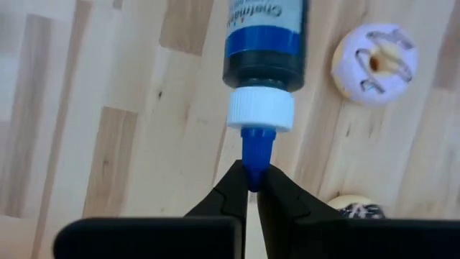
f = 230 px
width across the white-iced donut: 3 inches.
camera range to the white-iced donut: 9 inches.
